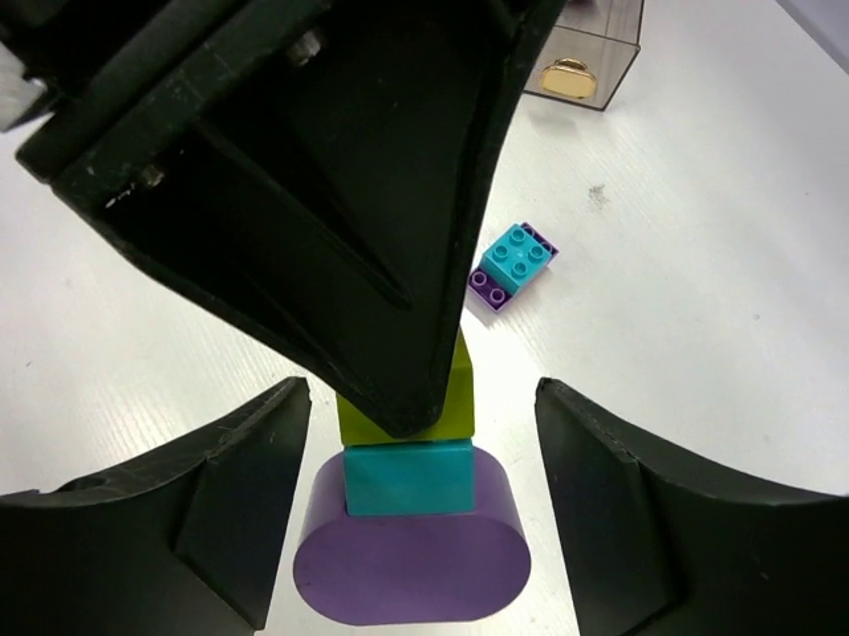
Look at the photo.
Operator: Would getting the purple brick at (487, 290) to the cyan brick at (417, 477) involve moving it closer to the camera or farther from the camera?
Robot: Closer.
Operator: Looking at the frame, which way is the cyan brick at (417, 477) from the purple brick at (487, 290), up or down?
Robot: Down.
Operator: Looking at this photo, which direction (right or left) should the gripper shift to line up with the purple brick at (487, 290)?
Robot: Right.
